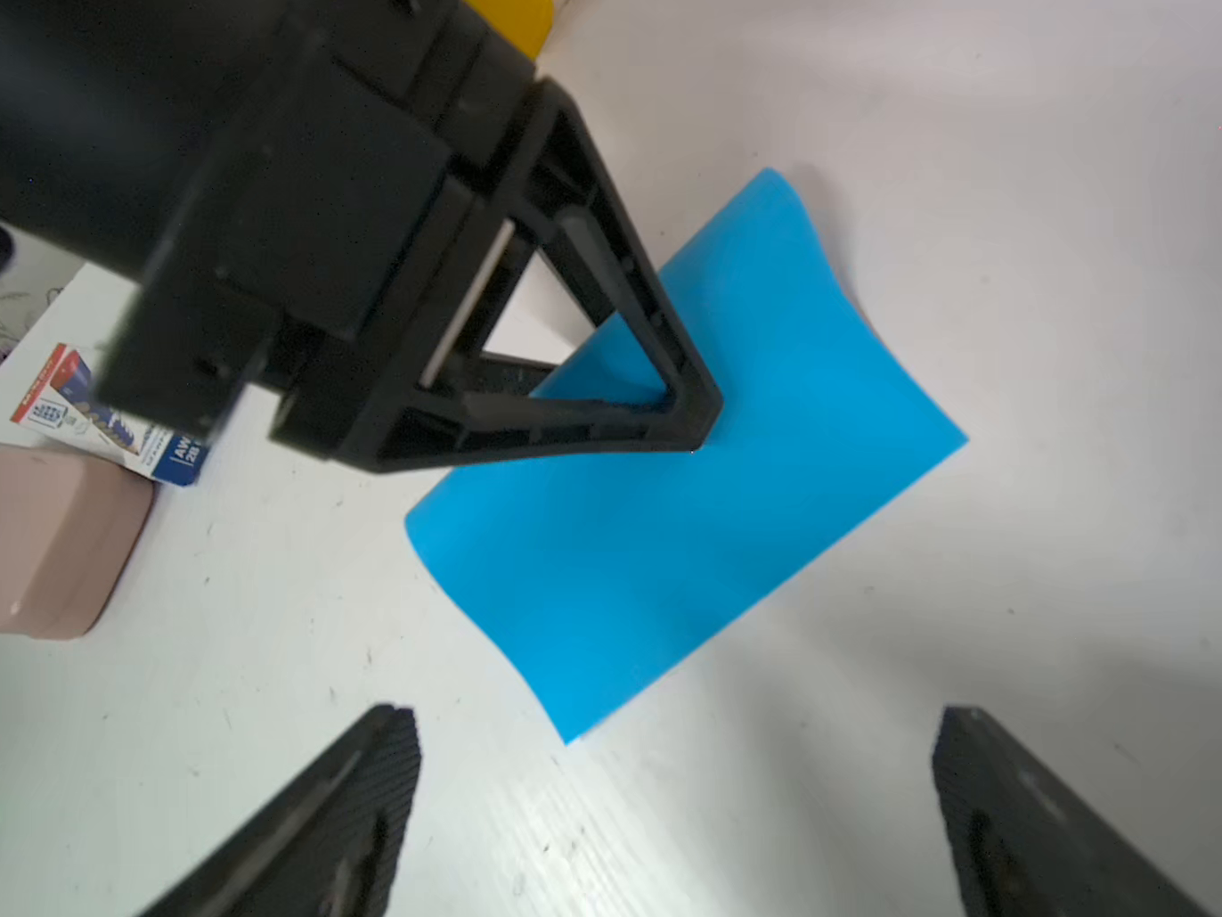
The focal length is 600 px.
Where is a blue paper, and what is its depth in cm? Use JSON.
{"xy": [606, 559], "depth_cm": 15.0}
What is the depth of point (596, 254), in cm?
11.3
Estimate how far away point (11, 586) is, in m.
0.239
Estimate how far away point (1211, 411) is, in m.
0.120
